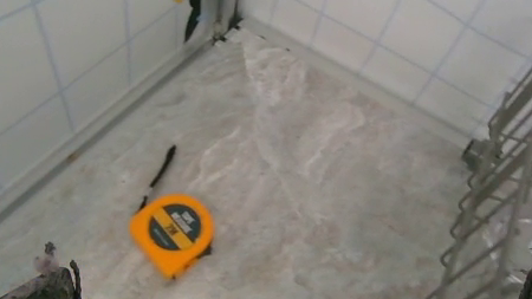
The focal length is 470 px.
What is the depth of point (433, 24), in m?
0.478
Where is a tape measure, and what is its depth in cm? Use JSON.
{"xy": [172, 231], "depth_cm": 36.2}
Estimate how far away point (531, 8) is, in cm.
41.9
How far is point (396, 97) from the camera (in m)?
0.553
